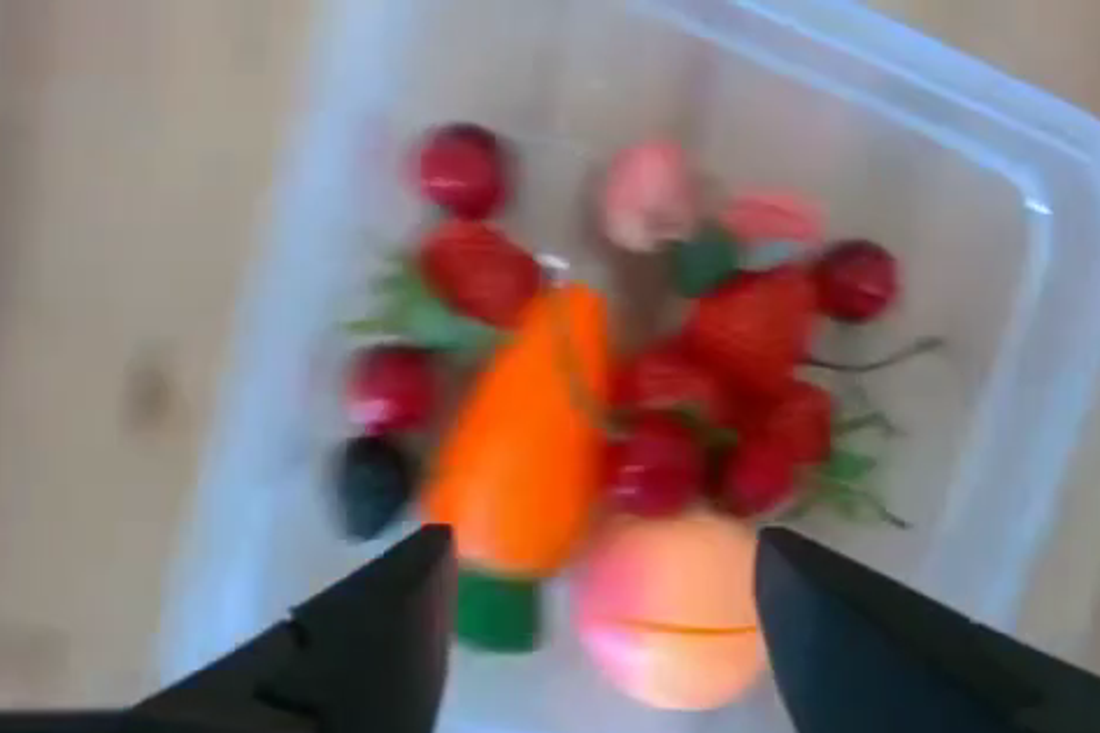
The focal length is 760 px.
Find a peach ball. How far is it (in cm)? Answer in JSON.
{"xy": [673, 610], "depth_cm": 17.2}
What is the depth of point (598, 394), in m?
0.172
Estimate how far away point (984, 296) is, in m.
0.229
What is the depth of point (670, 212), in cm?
18.7
